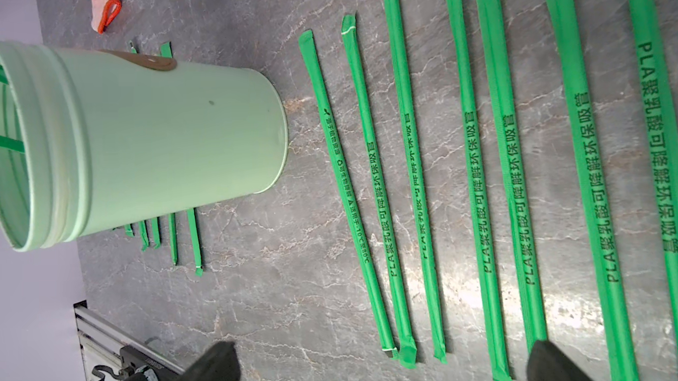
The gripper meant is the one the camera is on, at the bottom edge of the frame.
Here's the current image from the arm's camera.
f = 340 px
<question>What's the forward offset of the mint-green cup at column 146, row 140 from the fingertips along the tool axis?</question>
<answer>Estimated 119 mm.</answer>
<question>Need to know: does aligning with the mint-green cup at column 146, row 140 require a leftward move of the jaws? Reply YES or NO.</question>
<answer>YES</answer>
